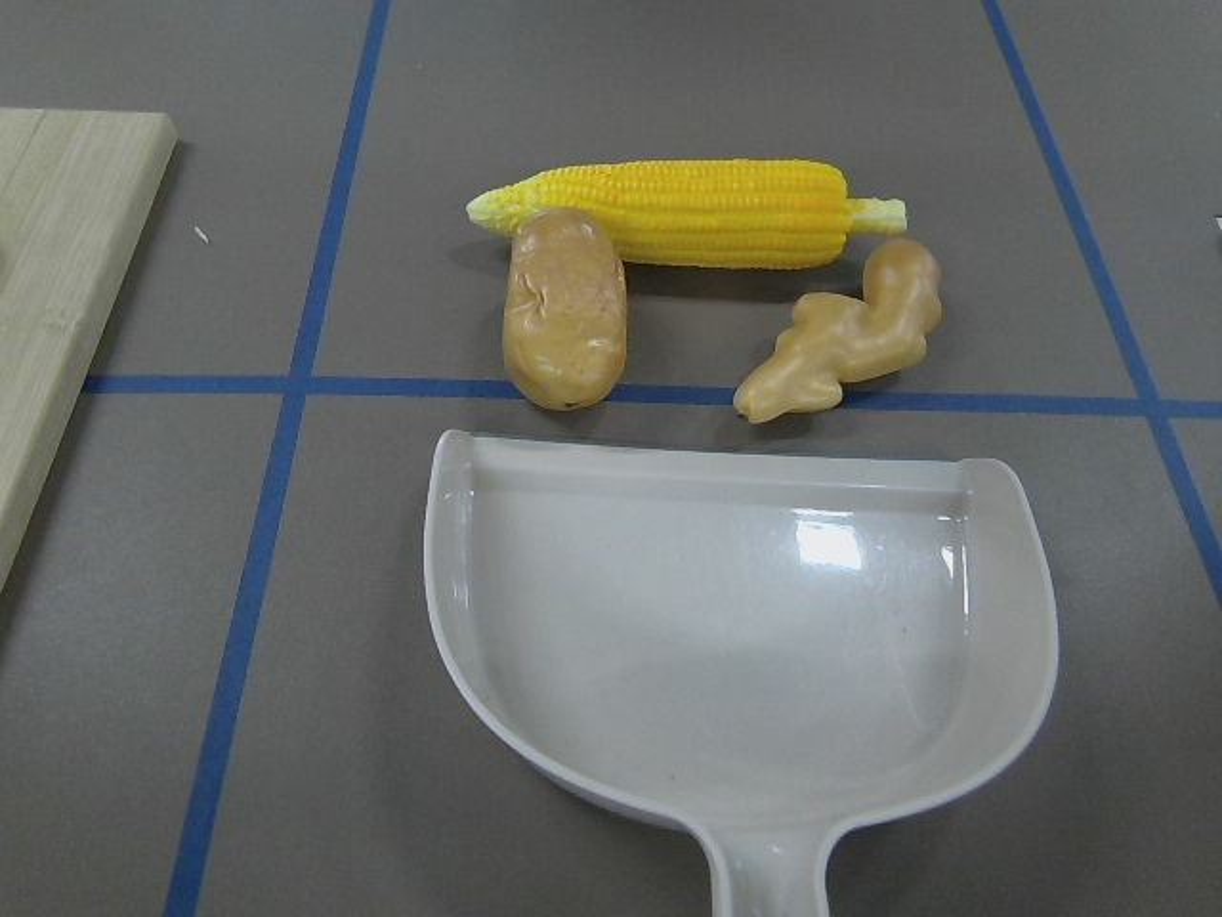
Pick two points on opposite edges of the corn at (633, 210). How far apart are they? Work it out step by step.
True size ≈ 21.1 cm
Edge pixels: (468, 206), (905, 217)
Size in pixels = sqrt((905 - 468)^2 + (217 - 206)^2) = 437 px
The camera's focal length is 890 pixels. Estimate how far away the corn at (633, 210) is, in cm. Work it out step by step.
Distance = focal length * true size / size in pixels = 890 * 21.1 / 437 = 43.0 cm
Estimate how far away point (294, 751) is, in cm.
31.7
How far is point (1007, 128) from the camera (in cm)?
51.7
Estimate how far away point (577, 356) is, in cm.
36.3
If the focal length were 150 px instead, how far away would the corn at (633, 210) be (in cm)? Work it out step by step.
Distance = focal length * true size / size in pixels = 150 * 21.1 / 437 = 7.2 cm
